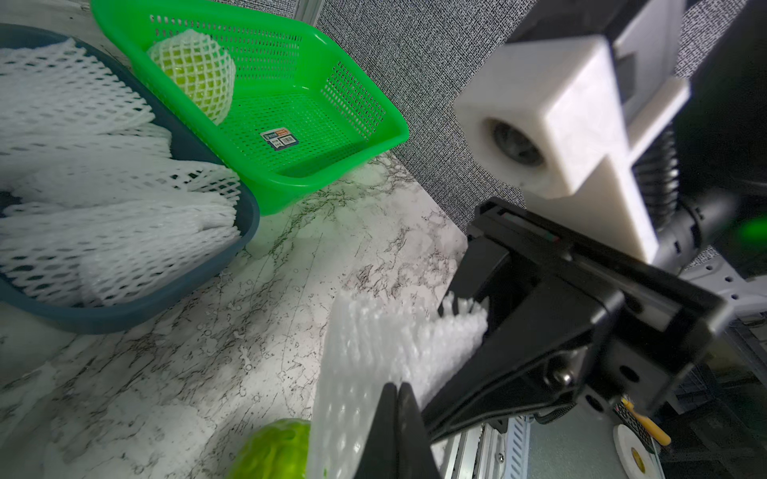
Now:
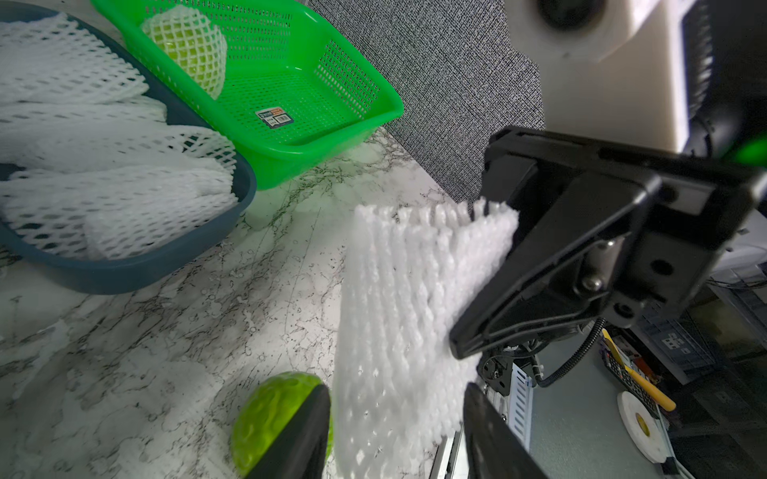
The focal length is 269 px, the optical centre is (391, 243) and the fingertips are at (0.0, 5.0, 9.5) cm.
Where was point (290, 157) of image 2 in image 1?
[294, 190]
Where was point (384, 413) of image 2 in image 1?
out of view
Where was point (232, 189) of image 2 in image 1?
[234, 222]
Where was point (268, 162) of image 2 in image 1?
[272, 193]
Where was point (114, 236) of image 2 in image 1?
[110, 276]
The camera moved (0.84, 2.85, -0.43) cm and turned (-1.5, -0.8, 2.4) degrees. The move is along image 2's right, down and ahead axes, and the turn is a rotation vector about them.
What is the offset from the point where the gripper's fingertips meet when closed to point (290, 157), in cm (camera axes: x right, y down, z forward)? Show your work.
In image 1: (294, 190)
Lens distortion: small, but non-square pixels can throw off triangulation
Estimated depth ≈ 27.2 cm
Right of the camera ≈ -10.3 cm
Down from the camera ≈ -8.2 cm
Offset = (right, down, depth) − fingertips = (-10.3, -8.2, 27.2) − (0.0, 5.0, 9.5) = (-10.3, -13.2, 17.7) cm
Between the fingers? no
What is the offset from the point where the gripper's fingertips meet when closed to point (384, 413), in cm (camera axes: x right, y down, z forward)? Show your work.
In image 1: out of view, so can't triangulate
Estimated depth ≈ 9.4 cm
Right of the camera ≈ -0.3 cm
Down from the camera ≈ 5.6 cm
Offset = (right, down, depth) − fingertips = (-0.3, 5.6, 9.4) − (0.0, 5.0, 9.5) = (-0.3, 0.6, -0.1) cm
Between the fingers? yes
